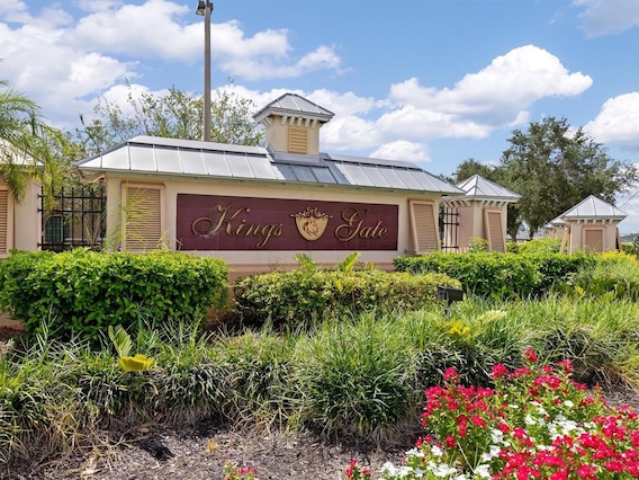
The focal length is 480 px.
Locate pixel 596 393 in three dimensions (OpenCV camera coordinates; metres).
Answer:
(2.62, 1.45, 4.53)

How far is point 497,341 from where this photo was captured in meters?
5.71

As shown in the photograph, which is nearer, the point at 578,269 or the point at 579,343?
the point at 579,343

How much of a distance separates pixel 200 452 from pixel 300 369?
49.3 inches

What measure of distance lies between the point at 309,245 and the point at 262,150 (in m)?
2.30

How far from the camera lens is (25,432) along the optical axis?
445 cm

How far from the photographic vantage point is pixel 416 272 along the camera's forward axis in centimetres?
1024

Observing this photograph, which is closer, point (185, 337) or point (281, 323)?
point (185, 337)

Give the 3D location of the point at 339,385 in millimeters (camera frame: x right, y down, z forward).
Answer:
(196, 1450, 4796)

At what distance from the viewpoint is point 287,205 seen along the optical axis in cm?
980

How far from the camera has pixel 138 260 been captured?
258 inches

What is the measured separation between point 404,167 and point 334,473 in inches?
339

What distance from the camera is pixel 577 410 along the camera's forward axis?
4.20 metres

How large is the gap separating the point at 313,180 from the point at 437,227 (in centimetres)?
339

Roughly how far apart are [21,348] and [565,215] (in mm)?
15940

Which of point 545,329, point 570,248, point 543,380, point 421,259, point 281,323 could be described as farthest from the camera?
point 570,248

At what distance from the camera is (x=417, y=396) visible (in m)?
5.05

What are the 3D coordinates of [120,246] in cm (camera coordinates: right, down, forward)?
(-343, 11, 834)

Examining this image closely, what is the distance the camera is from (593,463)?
3.14 metres

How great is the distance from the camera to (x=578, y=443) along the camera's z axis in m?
3.28

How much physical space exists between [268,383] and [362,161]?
702 centimetres

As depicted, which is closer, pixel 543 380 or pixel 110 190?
pixel 543 380

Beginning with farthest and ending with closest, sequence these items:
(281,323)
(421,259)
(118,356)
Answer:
(421,259), (281,323), (118,356)
